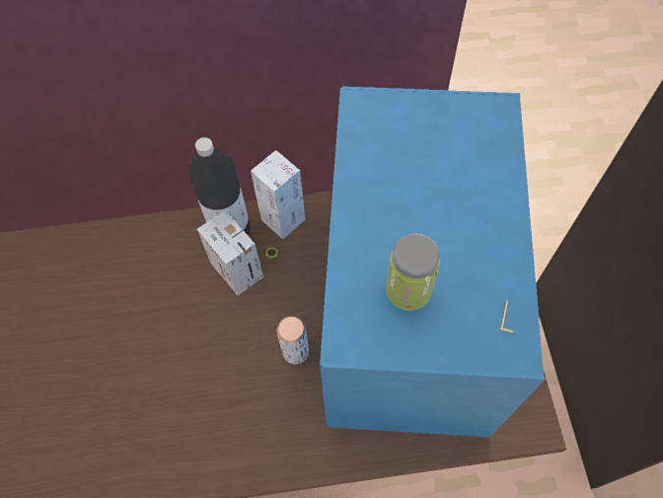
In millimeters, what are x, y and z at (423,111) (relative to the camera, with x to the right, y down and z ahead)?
(156, -232, 1118)

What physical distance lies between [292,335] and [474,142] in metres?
0.465

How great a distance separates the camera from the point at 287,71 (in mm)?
1656

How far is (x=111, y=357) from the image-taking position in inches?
52.39

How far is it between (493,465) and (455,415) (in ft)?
3.272

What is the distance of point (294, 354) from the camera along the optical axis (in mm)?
1258

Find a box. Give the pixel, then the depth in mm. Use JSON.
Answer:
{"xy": [278, 194], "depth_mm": 1292}

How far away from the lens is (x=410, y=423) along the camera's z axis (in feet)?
3.893

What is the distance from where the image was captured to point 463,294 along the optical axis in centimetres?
96.4

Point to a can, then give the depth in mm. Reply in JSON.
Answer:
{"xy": [293, 339], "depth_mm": 1200}

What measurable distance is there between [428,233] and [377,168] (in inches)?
5.56

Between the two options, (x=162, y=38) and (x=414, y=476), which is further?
(x=414, y=476)

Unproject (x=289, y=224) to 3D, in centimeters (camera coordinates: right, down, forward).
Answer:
(-9.0, -5.2, 142.2)

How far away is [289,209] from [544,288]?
109.9 centimetres

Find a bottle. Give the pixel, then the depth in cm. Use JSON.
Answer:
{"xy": [217, 184], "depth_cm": 123.1}

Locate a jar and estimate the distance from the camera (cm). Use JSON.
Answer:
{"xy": [412, 272], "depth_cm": 84.7}

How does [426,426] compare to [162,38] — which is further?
[162,38]

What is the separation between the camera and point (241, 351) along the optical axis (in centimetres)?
133.2

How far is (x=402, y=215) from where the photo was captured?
3.366 ft

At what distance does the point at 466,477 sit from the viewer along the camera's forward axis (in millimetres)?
1981

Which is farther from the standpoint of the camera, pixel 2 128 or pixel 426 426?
pixel 2 128
